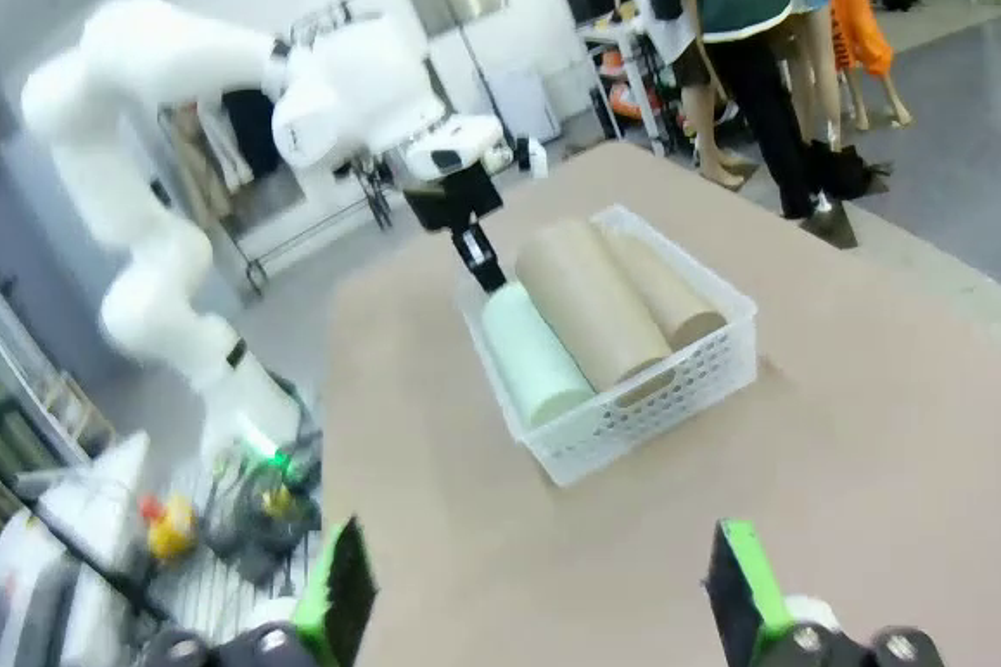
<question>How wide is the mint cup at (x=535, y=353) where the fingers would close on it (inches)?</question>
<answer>2.2 inches</answer>
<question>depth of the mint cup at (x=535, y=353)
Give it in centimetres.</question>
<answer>52.1 centimetres</answer>
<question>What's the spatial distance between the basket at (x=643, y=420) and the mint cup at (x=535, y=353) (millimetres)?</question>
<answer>106 millimetres</answer>
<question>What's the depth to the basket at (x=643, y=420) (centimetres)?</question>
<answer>48.7 centimetres</answer>
